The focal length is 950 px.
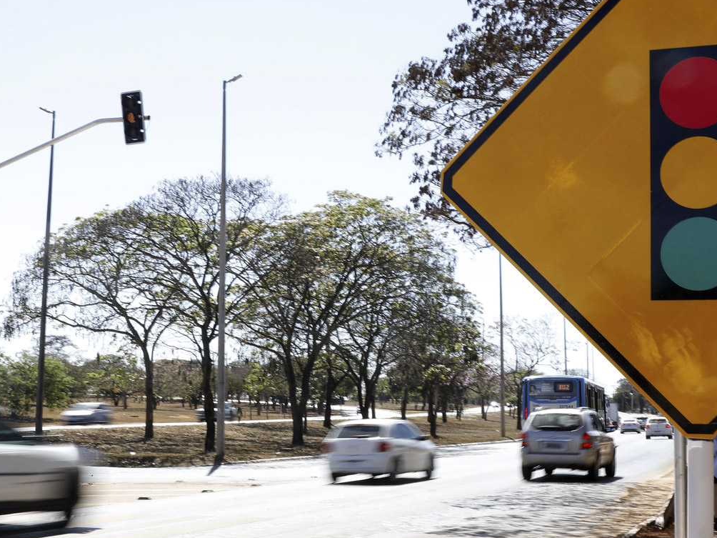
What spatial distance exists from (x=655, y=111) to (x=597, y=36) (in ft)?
0.75

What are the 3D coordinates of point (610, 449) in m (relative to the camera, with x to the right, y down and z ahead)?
(6.12, 4.39, 23.15)

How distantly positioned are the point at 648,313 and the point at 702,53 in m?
0.59

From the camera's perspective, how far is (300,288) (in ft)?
122

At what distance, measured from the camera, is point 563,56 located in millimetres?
2234

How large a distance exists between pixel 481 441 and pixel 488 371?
79.2 ft

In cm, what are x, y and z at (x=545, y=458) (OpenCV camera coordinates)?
(430, 437, 2186)

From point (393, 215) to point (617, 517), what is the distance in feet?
87.3

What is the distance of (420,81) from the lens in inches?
677

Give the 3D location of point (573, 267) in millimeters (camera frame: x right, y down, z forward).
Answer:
(476, -2, 2120)

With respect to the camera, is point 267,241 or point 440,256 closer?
point 267,241

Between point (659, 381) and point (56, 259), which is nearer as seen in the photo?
point (659, 381)

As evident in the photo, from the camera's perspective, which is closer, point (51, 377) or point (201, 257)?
point (201, 257)

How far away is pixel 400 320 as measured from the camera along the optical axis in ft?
136

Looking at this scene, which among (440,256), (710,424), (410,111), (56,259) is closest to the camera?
(710,424)

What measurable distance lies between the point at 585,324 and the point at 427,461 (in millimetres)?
21430

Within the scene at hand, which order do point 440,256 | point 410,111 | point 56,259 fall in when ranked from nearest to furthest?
point 410,111 → point 56,259 → point 440,256

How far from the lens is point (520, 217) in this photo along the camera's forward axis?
217 cm

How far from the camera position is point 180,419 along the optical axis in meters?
72.4

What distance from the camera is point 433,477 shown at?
76.6 feet

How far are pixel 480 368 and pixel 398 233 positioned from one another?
28831mm

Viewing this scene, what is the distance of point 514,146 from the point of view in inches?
86.7

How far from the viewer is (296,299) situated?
3739cm
